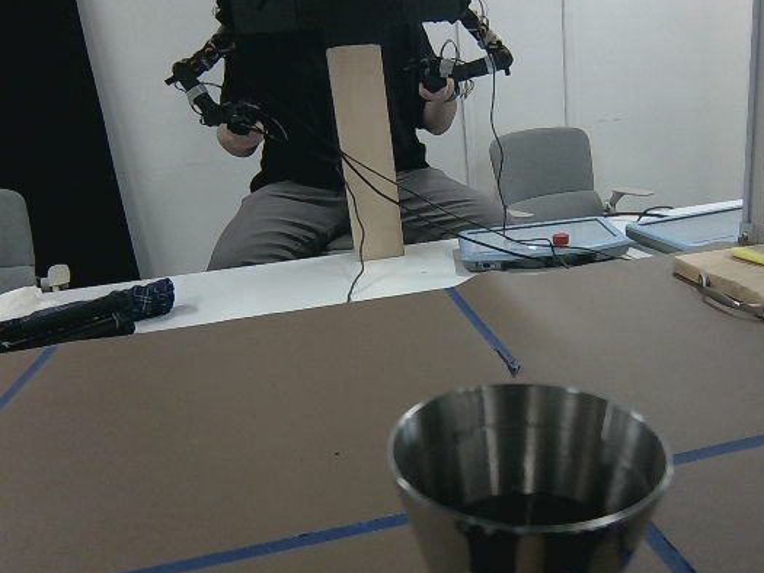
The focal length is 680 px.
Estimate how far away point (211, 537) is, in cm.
36.0
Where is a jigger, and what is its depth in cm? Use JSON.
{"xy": [527, 496], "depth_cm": 19.5}
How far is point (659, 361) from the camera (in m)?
0.52
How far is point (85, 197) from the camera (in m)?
2.20
